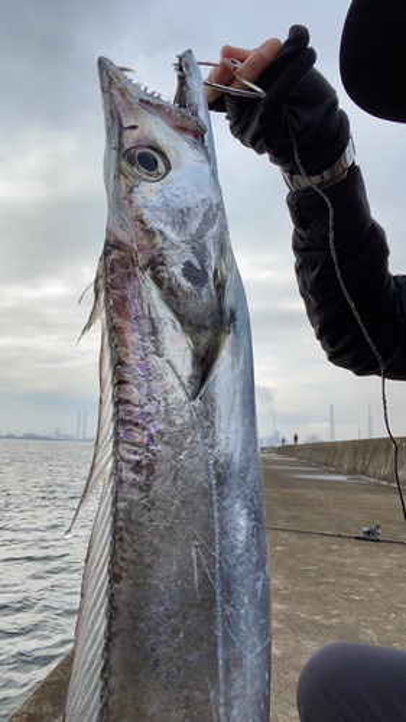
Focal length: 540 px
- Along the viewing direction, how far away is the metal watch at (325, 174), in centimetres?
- 52.5 centimetres
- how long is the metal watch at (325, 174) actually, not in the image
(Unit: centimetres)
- 7.0 centimetres
